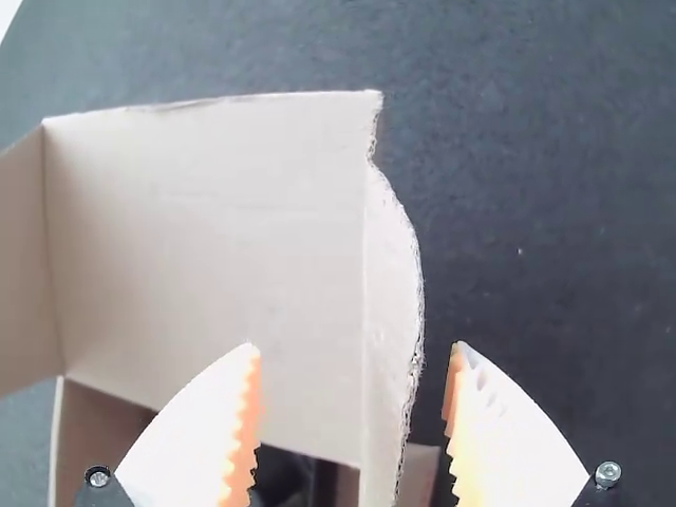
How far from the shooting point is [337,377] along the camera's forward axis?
0.623ft

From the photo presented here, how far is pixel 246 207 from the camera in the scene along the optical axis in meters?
0.20

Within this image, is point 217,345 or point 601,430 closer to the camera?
point 217,345

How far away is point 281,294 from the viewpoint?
0.20 metres

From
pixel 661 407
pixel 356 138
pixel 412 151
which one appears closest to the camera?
pixel 356 138

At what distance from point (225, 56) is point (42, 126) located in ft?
0.60

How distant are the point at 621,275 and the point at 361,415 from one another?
0.16m

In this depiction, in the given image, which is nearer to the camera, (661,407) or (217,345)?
(217,345)

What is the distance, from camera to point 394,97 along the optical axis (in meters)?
0.33

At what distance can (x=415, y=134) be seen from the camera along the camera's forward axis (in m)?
0.32

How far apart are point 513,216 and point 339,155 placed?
13.8 centimetres

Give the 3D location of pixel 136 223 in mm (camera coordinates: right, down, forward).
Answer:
(-83, -17, 217)

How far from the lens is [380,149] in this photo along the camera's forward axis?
0.32 meters

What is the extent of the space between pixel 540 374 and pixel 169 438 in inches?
7.91

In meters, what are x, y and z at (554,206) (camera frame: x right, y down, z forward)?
(0.106, -0.031, 0.280)

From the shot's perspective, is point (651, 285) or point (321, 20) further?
point (321, 20)

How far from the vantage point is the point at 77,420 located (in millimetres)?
267

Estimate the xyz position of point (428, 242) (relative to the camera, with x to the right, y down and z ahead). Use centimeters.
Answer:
(4.3, -1.2, 30.0)

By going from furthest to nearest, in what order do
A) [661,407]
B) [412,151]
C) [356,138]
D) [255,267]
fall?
[412,151] → [661,407] → [255,267] → [356,138]

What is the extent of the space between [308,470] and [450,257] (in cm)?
12.9

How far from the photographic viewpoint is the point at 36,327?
235mm

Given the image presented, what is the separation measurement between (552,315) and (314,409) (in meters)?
0.14

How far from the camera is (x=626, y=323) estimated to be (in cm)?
25.3
